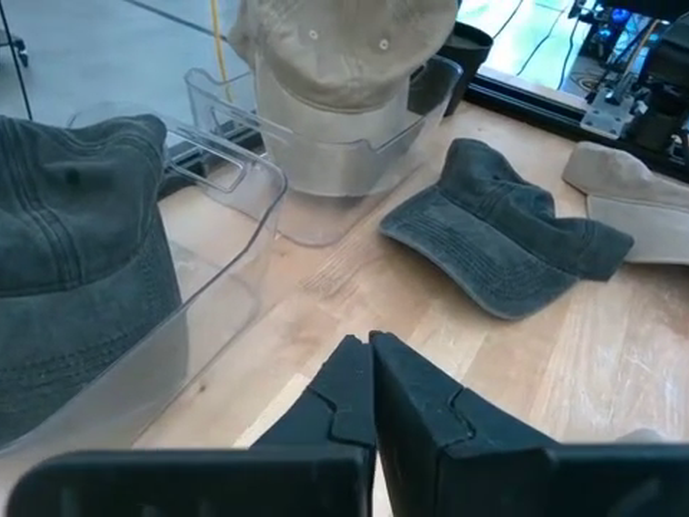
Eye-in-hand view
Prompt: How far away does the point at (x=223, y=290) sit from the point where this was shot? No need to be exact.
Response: Approx. 35 cm.

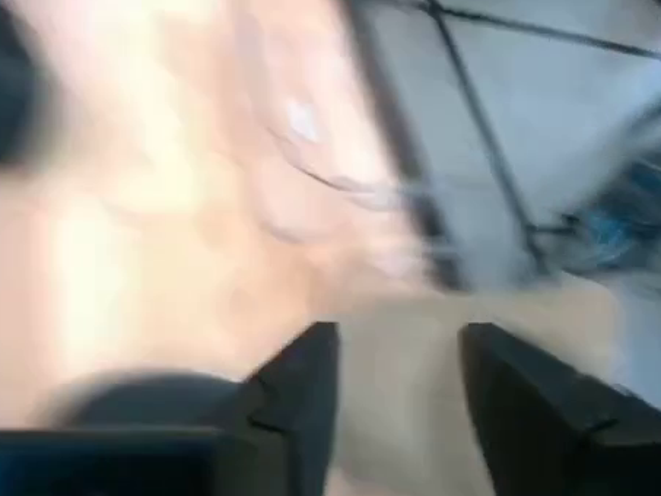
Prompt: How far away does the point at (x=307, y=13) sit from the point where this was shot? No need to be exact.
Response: Approx. 51 cm.

